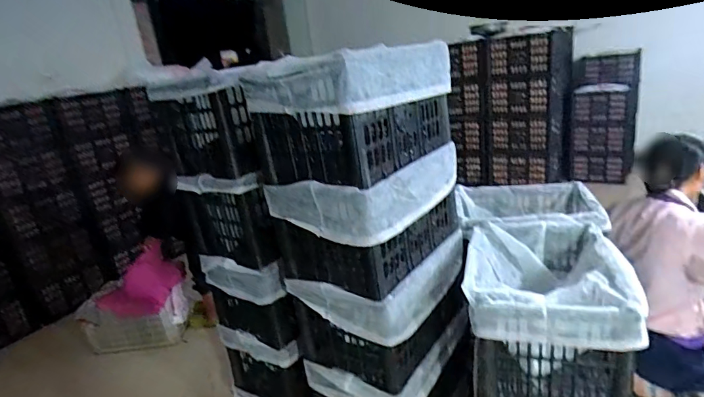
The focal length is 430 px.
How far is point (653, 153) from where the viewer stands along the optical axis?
1.440 m

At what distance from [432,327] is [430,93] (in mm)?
663

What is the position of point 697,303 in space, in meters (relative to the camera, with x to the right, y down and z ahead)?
(1.107, 0.335, 1.362)

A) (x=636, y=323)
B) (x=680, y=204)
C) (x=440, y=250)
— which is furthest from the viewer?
(x=680, y=204)

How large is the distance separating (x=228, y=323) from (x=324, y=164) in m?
0.822

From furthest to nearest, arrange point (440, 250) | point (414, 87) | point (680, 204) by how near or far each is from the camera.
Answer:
point (680, 204) > point (440, 250) > point (414, 87)

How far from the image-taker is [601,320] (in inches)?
34.84

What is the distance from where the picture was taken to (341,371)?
3.930 ft

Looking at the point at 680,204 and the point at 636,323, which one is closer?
the point at 636,323

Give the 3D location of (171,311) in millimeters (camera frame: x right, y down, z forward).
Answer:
(-953, 595, 2247)

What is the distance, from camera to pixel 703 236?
4.184 ft

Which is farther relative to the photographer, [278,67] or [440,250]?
[440,250]

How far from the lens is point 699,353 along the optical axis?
1.318m

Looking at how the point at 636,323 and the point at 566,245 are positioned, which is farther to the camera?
the point at 566,245

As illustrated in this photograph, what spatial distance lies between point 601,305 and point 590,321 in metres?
0.064

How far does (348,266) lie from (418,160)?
32.7 centimetres

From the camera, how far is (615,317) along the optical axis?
0.876 meters

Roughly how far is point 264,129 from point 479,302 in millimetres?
650

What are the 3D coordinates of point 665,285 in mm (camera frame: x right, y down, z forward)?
(1012, 281, 1373)

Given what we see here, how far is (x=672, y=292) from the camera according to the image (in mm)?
1350

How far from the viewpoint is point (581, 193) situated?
1467mm

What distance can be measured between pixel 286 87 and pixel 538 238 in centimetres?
88.2

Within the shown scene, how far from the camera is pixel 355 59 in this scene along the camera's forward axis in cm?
85.7
